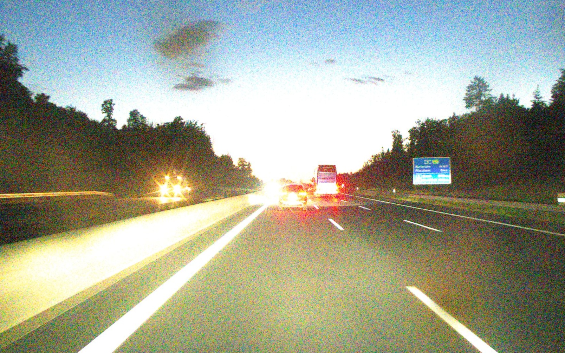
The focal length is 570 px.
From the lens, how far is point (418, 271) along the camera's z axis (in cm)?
1043

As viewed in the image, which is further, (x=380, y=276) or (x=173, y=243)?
(x=173, y=243)

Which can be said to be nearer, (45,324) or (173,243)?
(45,324)

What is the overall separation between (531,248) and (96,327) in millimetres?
12129

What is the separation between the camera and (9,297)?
6.16 metres

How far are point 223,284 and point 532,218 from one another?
23835 millimetres

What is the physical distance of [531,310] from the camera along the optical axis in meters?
7.13

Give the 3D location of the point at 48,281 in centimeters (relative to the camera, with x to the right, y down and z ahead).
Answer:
(-294, 126, 722)

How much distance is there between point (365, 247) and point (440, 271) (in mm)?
4334

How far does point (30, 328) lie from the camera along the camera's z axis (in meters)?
6.06

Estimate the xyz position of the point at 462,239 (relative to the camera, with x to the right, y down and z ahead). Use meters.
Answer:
(5.51, 1.84, 17.14)

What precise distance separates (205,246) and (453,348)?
9.60 meters

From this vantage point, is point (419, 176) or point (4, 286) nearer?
point (4, 286)

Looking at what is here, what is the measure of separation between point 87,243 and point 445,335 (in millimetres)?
5495

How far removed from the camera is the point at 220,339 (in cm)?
576

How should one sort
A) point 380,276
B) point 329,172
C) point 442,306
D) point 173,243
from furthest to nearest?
point 329,172
point 173,243
point 380,276
point 442,306

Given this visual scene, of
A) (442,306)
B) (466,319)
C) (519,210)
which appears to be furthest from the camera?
(519,210)

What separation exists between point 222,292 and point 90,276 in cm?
198

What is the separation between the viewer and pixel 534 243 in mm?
16044

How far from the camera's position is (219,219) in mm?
23633

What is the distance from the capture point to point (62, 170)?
6929cm

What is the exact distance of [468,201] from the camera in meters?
40.5

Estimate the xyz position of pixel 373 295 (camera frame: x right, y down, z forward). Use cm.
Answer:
(131, 163, 809)
